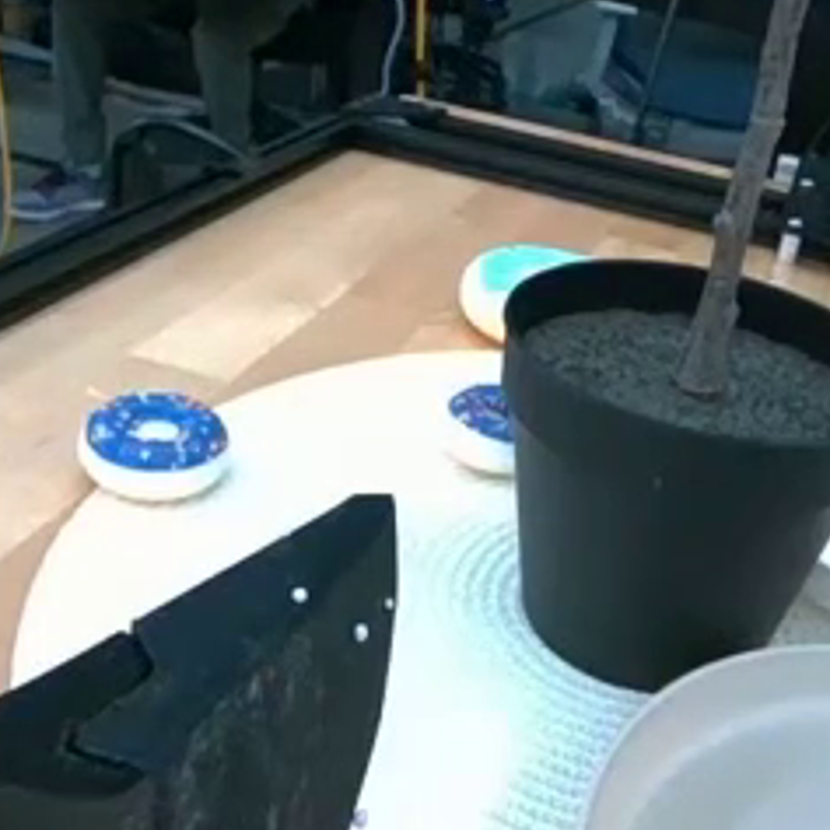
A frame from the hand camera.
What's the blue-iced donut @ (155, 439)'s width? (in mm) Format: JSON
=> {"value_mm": 47}
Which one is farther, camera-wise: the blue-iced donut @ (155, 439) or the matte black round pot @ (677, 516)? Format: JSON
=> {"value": "blue-iced donut"}
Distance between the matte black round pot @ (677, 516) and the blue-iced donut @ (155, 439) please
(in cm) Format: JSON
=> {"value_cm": 19.2}
